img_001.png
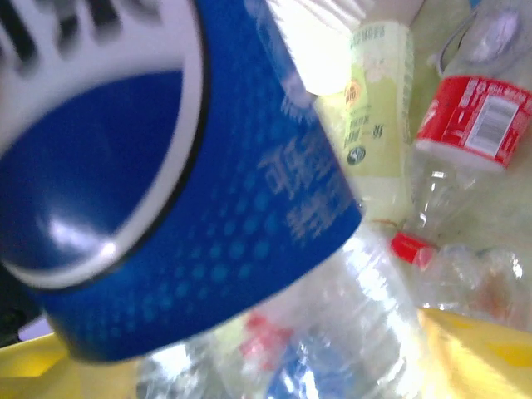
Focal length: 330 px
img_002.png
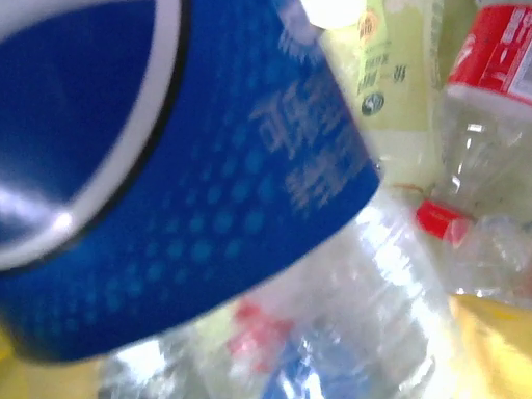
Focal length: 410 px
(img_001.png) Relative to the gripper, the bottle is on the right.
